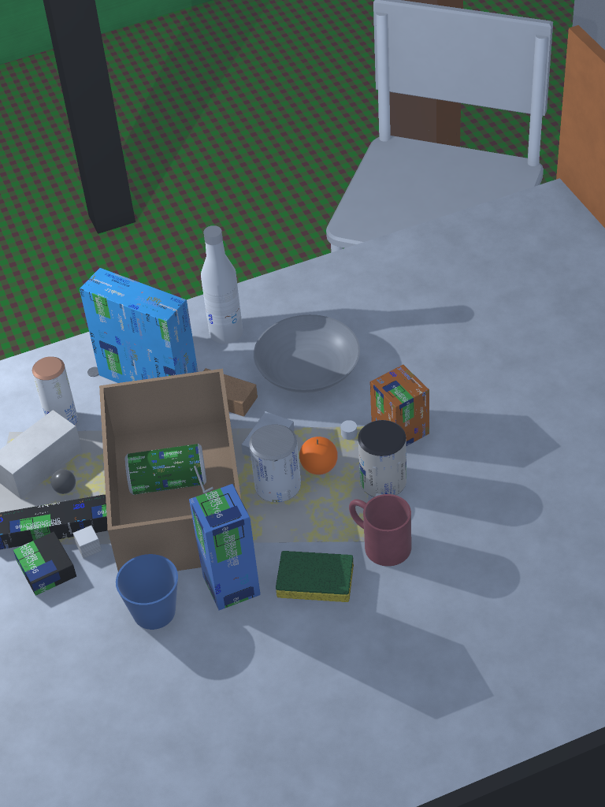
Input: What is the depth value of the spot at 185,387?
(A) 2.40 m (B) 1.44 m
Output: A
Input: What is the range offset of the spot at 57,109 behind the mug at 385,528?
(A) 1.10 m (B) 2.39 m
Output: B
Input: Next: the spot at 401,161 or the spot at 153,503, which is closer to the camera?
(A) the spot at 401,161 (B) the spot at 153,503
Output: B
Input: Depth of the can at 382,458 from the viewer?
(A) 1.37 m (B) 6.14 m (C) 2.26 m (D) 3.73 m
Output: C
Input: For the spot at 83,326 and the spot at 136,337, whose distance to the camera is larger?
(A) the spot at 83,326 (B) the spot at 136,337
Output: A
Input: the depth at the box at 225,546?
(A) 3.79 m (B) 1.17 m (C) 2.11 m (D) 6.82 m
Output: C
